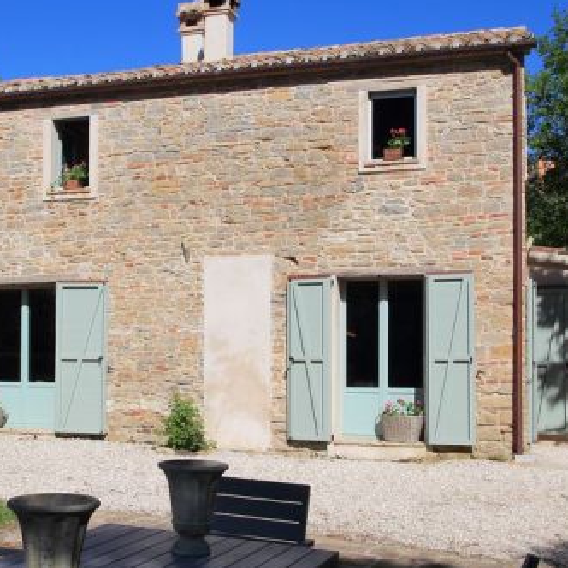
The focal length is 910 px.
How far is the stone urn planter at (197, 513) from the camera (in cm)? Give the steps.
Endpoints: (192, 457), (192, 558)
Actual span ≈ 37.1 cm
Apparent span = 558 − 457 = 101 px
Distance = focal length × actual span ÷ apparent span = 910 × 37.1 ÷ 101 = 334.3 cm
